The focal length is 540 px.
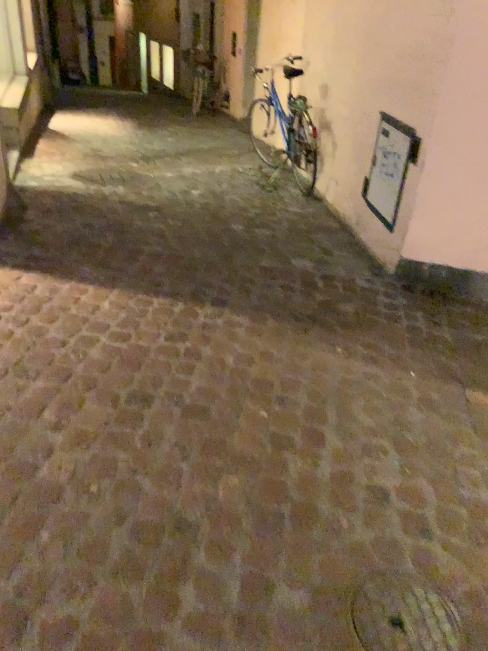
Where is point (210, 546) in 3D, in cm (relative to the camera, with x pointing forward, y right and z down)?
(145, -9, 61)

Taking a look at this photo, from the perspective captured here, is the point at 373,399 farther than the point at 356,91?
No

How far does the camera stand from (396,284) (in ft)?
9.71

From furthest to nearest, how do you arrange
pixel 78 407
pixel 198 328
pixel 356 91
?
pixel 356 91 > pixel 198 328 > pixel 78 407

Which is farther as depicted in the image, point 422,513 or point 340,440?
point 340,440

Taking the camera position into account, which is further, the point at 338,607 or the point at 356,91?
the point at 356,91

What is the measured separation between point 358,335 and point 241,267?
842 mm

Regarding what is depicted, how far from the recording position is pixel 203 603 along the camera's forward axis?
1.31 meters

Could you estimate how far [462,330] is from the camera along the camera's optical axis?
260 centimetres

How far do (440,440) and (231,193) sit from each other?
3055 millimetres

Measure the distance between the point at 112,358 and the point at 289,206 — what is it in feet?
8.24

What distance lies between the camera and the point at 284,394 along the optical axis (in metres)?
2.05

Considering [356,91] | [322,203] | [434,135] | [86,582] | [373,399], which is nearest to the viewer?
[86,582]

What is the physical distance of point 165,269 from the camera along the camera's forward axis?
288 centimetres

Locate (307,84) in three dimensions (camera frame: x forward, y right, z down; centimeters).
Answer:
(487, 58, -212)

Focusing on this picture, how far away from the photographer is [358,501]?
5.38 feet

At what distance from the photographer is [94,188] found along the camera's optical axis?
4.25 meters

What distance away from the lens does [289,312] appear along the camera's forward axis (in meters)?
2.58

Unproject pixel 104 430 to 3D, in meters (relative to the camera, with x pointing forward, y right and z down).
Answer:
(1.77, -0.46, 0.37)

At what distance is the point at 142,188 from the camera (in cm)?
438

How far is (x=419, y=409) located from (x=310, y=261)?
1.32 m

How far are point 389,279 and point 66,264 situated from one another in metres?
1.76

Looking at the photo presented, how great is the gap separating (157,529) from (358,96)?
3.04 metres
